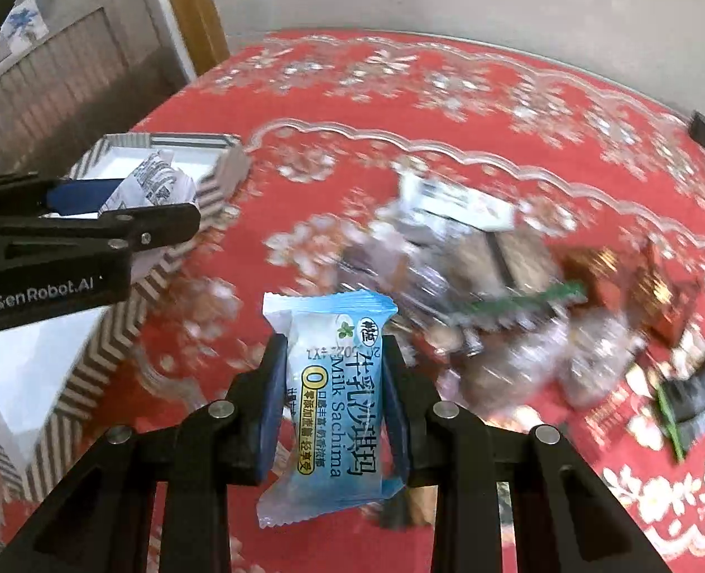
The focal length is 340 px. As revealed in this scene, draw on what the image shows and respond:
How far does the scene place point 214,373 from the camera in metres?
0.191

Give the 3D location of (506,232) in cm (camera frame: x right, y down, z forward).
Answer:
(7.9, -2.6, 16.2)

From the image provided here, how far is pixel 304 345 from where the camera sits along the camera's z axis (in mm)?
111

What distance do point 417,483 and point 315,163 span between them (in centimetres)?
26.5

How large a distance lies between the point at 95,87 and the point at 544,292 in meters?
0.738

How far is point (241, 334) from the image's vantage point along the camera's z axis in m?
0.204

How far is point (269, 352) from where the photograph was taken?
0.105m

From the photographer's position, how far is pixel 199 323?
210 mm

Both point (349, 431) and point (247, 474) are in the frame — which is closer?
point (247, 474)

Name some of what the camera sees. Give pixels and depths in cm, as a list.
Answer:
- light blue Milk Sachima packet (335, 419): 10.1 cm
- box (112, 346): 18.4 cm

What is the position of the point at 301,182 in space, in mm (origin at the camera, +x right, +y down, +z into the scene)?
(-42, -84, 270)

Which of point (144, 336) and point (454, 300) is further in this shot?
point (144, 336)

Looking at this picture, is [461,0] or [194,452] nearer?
[194,452]

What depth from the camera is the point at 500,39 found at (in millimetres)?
419

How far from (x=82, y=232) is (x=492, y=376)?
0.182 metres

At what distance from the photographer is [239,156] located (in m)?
0.261

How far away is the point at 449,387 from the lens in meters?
0.170

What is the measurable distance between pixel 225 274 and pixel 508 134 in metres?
0.284
